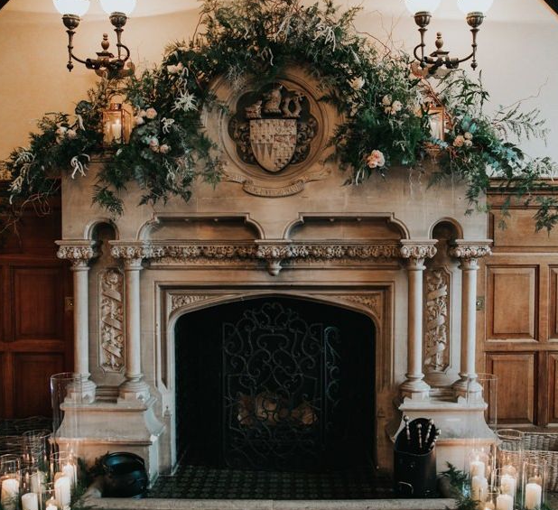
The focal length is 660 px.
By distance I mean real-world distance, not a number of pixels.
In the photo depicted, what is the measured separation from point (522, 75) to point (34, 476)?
428cm

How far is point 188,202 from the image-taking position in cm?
448

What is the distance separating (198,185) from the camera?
14.7 ft

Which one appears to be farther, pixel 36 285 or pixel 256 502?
pixel 36 285

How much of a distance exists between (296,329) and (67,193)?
73.4 inches

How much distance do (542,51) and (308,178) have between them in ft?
6.76

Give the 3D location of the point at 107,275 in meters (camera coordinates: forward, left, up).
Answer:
(4.71, 1.21, -0.15)

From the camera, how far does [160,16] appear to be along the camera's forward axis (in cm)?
485

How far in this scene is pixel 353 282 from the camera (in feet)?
15.2

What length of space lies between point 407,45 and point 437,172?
1050mm

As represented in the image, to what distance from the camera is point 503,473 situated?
396cm

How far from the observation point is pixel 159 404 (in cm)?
474

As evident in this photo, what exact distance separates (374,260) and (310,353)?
33.3 inches

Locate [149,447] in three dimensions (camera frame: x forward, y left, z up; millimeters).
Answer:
(4497, 879, -1305)

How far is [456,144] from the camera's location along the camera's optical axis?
4277 mm

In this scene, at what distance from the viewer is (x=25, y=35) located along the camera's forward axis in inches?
194

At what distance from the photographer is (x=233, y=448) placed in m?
4.92

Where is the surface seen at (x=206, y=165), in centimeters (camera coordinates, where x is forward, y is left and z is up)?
(443, 48, 60)

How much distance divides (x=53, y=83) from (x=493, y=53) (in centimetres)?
324
